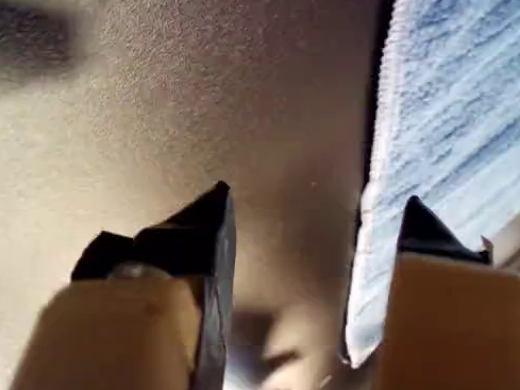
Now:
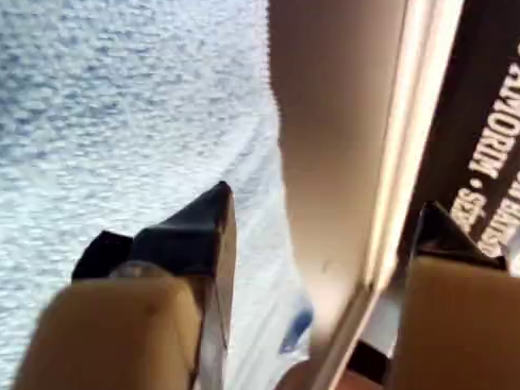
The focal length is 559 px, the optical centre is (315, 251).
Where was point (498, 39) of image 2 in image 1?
out of view
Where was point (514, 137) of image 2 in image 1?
out of view
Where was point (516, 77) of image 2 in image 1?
out of view
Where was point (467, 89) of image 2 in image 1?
out of view
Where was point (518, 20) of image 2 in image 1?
out of view
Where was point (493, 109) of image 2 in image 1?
out of view
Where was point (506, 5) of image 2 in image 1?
out of view
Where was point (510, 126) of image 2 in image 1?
out of view
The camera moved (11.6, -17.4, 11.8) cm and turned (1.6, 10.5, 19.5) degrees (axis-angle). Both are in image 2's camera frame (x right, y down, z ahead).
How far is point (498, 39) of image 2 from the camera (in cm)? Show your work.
In image 1: out of view, so can't triangulate
Depth ≈ 38.7 cm
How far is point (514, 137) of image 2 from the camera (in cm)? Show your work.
In image 1: out of view, so can't triangulate
Depth ≈ 47.1 cm
